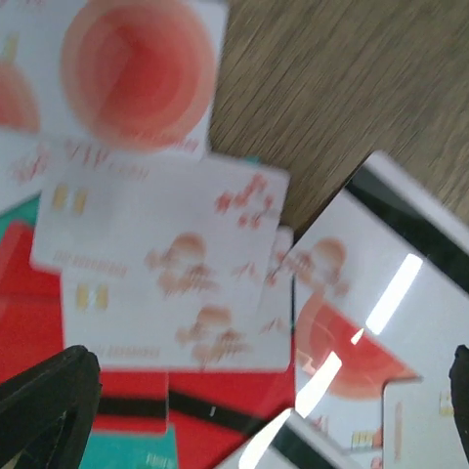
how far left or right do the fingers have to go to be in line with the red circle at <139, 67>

4.8 centimeters to the left

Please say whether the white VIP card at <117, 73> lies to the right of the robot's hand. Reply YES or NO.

NO

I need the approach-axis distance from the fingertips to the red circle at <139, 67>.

7.2 centimeters

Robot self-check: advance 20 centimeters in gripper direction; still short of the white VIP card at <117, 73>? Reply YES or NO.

NO

